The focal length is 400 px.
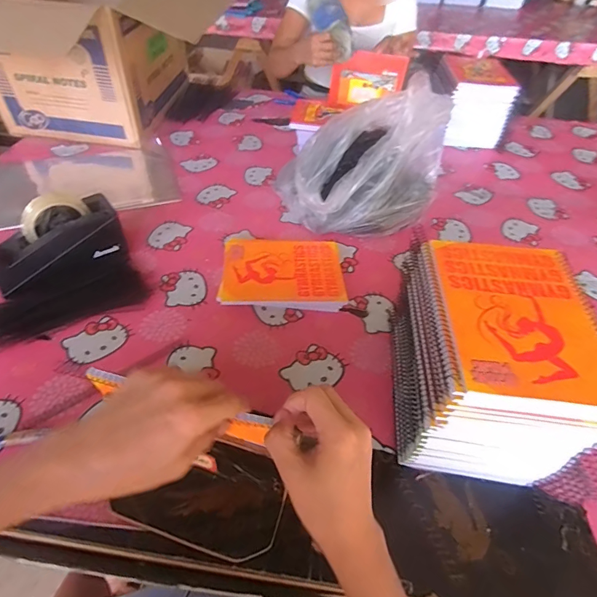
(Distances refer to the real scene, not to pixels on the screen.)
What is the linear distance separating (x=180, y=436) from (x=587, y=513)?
1.593 ft

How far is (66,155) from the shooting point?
0.963 meters

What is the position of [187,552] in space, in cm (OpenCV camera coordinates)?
(-11.9, 26.8, 43.6)

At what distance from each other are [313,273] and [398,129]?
319 mm

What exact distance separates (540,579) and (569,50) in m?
2.418

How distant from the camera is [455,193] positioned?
928 mm

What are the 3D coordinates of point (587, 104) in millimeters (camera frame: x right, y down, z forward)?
(1628, -1101, 2252)

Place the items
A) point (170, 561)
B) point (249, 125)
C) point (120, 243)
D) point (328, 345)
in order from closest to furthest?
point (170, 561) → point (328, 345) → point (120, 243) → point (249, 125)

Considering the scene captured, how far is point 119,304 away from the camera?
63.9cm

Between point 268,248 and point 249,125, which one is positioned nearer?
point 268,248

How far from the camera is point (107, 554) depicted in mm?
446

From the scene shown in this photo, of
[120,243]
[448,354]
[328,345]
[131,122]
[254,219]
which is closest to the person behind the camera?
[448,354]

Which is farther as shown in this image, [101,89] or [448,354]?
[101,89]

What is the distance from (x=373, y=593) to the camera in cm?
31.3

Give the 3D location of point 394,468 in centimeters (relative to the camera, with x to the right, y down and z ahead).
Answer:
(11.6, 20.6, 50.3)

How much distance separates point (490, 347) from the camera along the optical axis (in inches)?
14.94

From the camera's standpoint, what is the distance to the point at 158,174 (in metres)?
0.993

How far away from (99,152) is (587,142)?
1.341m

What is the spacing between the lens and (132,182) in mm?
986

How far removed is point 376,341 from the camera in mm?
629

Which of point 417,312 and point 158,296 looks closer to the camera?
point 417,312

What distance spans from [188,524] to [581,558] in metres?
0.427

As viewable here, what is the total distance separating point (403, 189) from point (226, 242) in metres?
0.346
